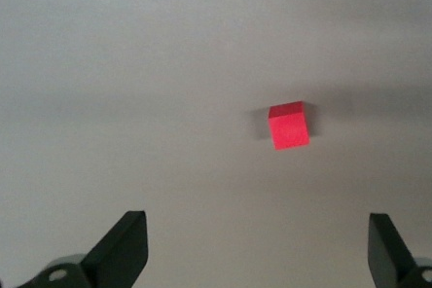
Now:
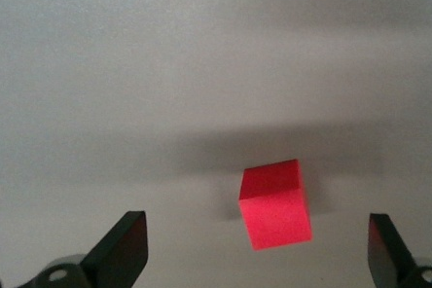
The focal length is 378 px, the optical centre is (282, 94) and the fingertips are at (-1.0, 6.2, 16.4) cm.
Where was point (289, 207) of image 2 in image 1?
[299, 124]
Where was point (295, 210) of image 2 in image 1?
[302, 126]
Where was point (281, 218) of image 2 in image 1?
[294, 130]
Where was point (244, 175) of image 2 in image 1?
[273, 108]
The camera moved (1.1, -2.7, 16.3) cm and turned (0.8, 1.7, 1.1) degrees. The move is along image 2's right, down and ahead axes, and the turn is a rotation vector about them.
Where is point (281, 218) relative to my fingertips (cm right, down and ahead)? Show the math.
In image 1: (294, 130)
Lens distortion: small
With the camera's turn undone = (294, 130) rotated by (-0.8, -1.7, -1.1) degrees = (284, 135)
Disparity in y = 135 − 218 = -83 px
Pixels from centre = 135 − 94 = 41 px
Depth = (focal length × move down − pixels from centre × move ahead) / disparity = (378 × (-2.7) − 41 × 16.3) / (-83) = (-1020.6 − 668.3) / (-83) = -1688.9 / (-83) = 20.3 cm
Right of the camera = (x − centre x) × depth / focal length = (281 − 282) × 20.3 / 378 = -0.1 cm
Down from the camera = (y − centre y) × depth / focal length = (218 − 94) × 20.3 / 378 = 6.7 cm
From the fingertips = (right, down, depth) − fingertips = (-0.1, 6.7, 20.3) − (-1.0, 6.2, 16.4) = (0.9, 0.5, 3.9) cm
Between the fingers? no
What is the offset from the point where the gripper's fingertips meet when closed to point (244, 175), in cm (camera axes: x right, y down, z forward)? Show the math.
In image 1: (273, 108)
Lens distortion: small
With the camera's turn undone = (273, 108) rotated by (-0.8, -1.7, -1.1) degrees = (262, 114)
Disparity in y = 114 − 175 = -61 px
Pixels from centre = 114 − 94 = 20 px
Depth = (focal length × move down − pixels from centre × move ahead) / disparity = (378 × (-2.7) − 20 × 16.3) / (-61) = (-1020.6 − 326) / (-61) = -1346.6 / (-61) = 22.1 cm
Right of the camera = (x − centre x) × depth / focal length = (244 − 282) × 22.1 / 378 = -2.2 cm
Down from the camera = (y − centre y) × depth / focal length = (175 − 94) × 22.1 / 378 = 4.7 cm
From the fingertips = (right, down, depth) − fingertips = (-2.2, 4.7, 22.1) − (-1.0, 6.2, 16.4) = (-1.2, -1.5, 5.7) cm
Between the fingers? no
